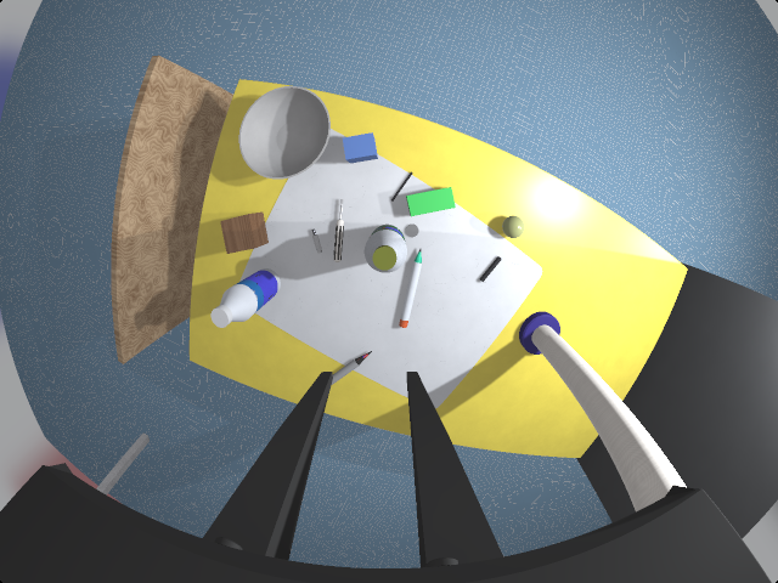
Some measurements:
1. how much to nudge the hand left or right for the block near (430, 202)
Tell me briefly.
Should be 0.076 m to the right.
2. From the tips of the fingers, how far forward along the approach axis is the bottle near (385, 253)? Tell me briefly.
I'd say 0.258 m.
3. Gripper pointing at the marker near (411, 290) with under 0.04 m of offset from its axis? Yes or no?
no
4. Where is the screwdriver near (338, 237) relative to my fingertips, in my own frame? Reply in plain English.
Roughly 0.079 m to the left, 0.018 m up and 0.402 m forward.
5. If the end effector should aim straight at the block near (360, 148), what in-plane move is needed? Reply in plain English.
Needs 0.036 m to the left and 0.162 m up to point at the block near (360, 148).
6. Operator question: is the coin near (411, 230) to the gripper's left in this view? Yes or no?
no
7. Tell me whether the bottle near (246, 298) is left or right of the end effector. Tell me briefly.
Confirmed: left.
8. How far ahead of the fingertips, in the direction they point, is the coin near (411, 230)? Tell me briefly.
0.411 m from the fingertips.
